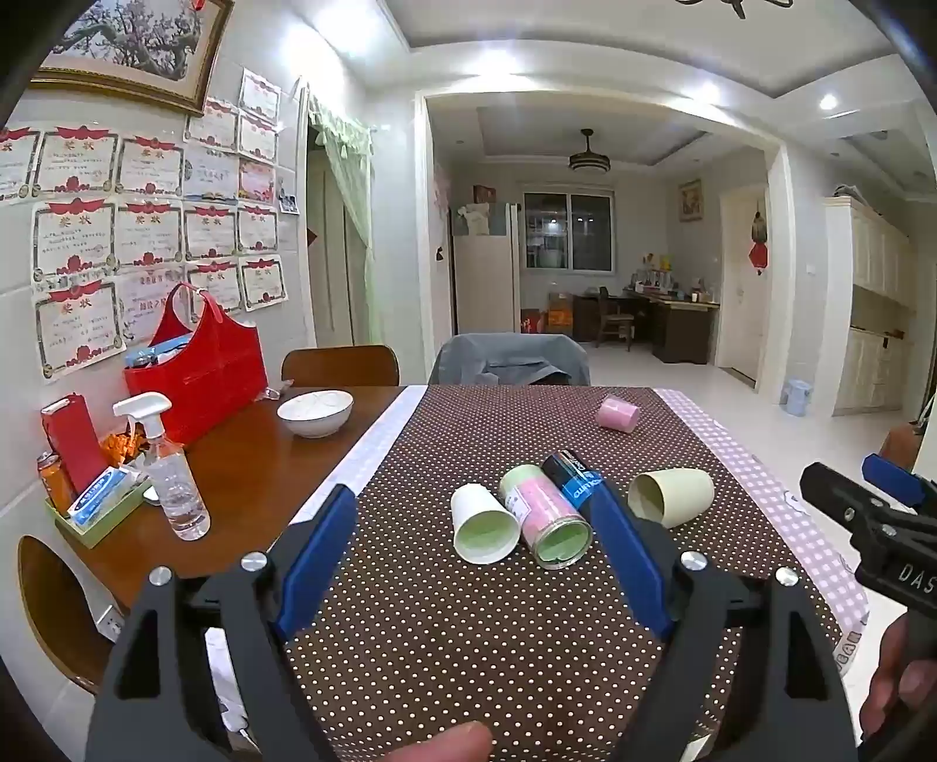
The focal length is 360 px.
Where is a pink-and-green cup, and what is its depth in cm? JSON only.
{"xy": [547, 516], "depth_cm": 35.4}
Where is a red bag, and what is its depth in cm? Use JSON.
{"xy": [202, 366], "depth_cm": 69.2}
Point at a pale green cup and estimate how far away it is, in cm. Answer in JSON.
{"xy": [673, 496], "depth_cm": 36.0}
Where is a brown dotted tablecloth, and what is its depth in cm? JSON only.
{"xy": [468, 632], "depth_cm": 28.2}
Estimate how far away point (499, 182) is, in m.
4.41
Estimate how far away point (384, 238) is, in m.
2.32
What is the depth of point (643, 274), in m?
4.62
